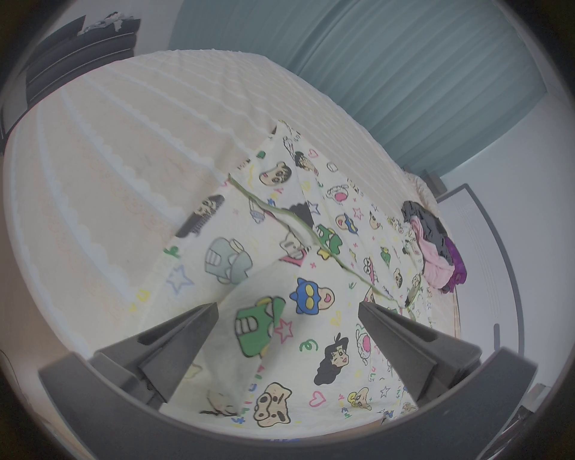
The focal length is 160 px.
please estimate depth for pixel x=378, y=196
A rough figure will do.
roughly 42 cm
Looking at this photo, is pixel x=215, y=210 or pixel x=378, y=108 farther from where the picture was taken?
pixel x=378, y=108
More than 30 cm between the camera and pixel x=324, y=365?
no
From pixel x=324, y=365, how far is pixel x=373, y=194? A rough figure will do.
roughly 43 cm
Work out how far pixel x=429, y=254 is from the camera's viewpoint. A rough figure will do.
roughly 42 cm
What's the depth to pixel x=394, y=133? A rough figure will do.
roughly 109 cm
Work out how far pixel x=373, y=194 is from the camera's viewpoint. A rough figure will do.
roughly 41 cm
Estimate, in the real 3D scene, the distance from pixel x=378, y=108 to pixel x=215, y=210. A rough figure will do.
roughly 156 cm
